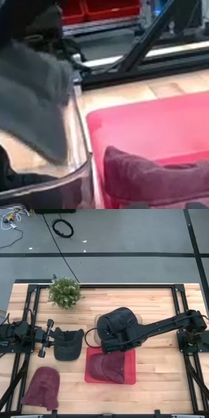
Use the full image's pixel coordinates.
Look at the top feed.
From the camera's point of view, is the point at <197, 64> or the point at <118, 20> farther away?
the point at <118, 20>
Next: the point at <162, 195> or the point at <156, 135>, which is closer to the camera?
the point at <162, 195>
What is the direct line distance between the point at <123, 183> and the point at <93, 21> in mm?
3413 millimetres
How far does the camera sit from the point at <93, 21> in mm?
3710 millimetres
Tell me the distance from the camera to the point at <97, 78>. [mm]
802 millimetres
Less than 200 millimetres between the lens and the point at <123, 183>? (yes/no)
no
